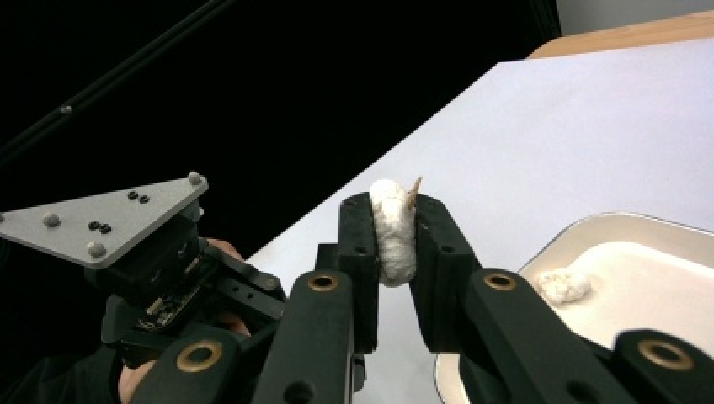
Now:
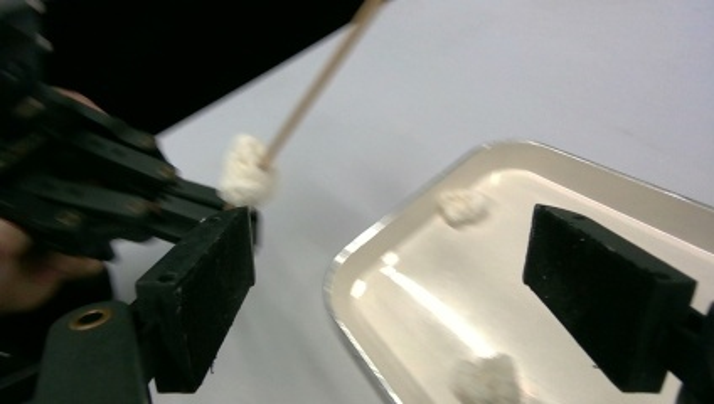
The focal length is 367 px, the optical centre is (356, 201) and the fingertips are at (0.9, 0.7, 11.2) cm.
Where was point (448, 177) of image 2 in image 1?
[544, 257]
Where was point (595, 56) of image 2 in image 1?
[692, 111]
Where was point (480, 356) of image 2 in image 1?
out of view
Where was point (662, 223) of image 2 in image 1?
out of view
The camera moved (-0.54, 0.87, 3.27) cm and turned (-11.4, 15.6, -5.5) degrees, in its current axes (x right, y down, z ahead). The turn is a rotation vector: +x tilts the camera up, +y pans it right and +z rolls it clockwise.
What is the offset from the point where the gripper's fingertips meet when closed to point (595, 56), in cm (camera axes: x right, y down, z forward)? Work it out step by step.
Match in image 1: (692, 111)
Lens distortion: small
With the camera's turn undone = (692, 111) rotated by (11.4, -15.6, 5.5) degrees = (563, 78)
Disparity in x = 563 - 595 = -32 px
Pixels from centre = 563 - 356 = 207 px
Depth = (focal length * move right - pixels from centre * move ahead) / disparity = (367 * (-0.54) - 207 * 3.27) / (-32) = (-198.18 - 676.89) / (-32) = -875.07 / (-32) = 27.3 cm
Right of the camera ≈ 18.0 cm
Down from the camera ≈ -10.9 cm
From the fingertips = (right, down, depth) - fingertips = (18.0, -10.9, 27.3) - (0.9, 0.7, 11.2) = (17.1, -11.6, 16.1) cm
Between the fingers? no
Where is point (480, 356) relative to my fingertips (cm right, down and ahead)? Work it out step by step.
Match in image 1: out of view, so can't triangulate
Depth by eye ≈ 15.6 cm
Right of the camera = (x - centre x) * depth / focal length = (480 - 356) * 15.6 / 367 = 5.3 cm
Down from the camera = (y - centre y) * depth / focal length = (356 - 201) * 15.6 / 367 = 6.6 cm
From the fingertips = (right, down, depth) - fingertips = (5.3, 6.6, 15.6) - (0.9, 0.7, 11.2) = (4.4, 5.9, 4.4) cm
Between the fingers? no
